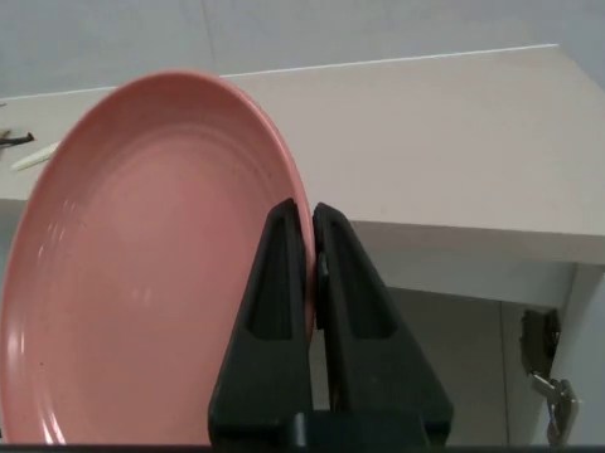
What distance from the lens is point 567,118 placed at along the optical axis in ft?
1.24

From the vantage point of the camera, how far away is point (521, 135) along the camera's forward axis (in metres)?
0.35

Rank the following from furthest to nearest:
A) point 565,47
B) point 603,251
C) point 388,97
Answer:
point 565,47
point 388,97
point 603,251

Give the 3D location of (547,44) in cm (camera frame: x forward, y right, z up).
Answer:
(65.8, 37.9, 28.3)

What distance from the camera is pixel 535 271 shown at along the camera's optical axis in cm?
23.6

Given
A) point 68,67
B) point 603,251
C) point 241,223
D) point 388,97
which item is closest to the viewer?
point 241,223

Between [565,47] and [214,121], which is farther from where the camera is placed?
[565,47]

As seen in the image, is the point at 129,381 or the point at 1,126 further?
the point at 1,126

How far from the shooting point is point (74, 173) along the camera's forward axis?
173 millimetres

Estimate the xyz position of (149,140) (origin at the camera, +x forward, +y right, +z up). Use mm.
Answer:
(167, -64, 36)

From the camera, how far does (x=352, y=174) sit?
322 mm

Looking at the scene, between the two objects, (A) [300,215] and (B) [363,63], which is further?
(B) [363,63]

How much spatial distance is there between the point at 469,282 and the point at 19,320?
0.788 feet

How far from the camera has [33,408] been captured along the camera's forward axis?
165 millimetres

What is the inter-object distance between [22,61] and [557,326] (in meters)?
1.28

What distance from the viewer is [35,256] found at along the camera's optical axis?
0.18 metres

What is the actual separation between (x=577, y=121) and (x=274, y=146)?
352mm

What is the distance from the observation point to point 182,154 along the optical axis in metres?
0.16

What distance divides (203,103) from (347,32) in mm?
682

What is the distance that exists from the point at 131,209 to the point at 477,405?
1.680 feet

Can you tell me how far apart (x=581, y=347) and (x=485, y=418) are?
325 millimetres

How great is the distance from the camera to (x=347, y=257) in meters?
0.10

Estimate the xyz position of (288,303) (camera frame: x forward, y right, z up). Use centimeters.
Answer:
(8.8, -0.3, -1.7)
